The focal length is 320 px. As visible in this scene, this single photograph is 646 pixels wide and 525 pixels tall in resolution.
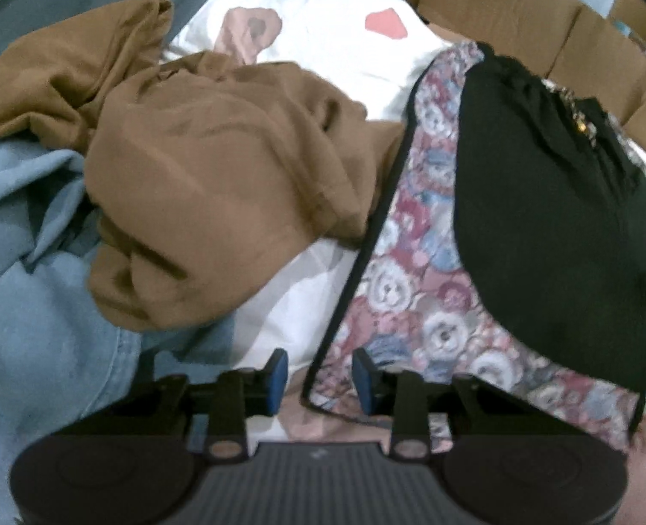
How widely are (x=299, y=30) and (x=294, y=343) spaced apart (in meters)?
0.342

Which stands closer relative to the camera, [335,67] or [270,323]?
[270,323]

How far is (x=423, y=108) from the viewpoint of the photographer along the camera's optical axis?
26.9 cm

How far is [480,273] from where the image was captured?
0.710ft

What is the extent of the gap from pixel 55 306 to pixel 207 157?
0.122 m

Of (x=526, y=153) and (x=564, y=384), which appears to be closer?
(x=564, y=384)

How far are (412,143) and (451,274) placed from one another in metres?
0.111

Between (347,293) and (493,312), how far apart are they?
10.9 centimetres

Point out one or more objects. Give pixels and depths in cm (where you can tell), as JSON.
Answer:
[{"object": "teddy-print cloth", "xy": [412, 288], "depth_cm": 21.2}, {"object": "crumpled brown garment", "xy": [220, 186]}]

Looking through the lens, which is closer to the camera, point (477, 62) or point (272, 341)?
point (272, 341)

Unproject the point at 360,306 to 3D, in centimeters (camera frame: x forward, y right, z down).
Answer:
(20.4, 2.4, 2.8)

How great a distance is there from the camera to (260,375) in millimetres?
97

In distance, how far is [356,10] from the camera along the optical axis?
12.28 inches

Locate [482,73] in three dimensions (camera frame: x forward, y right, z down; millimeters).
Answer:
(324, 210, -251)

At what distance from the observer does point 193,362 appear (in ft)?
0.569

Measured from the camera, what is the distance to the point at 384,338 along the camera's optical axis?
0.641 ft

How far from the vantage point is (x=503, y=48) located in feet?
1.466

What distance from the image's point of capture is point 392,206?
21.9cm
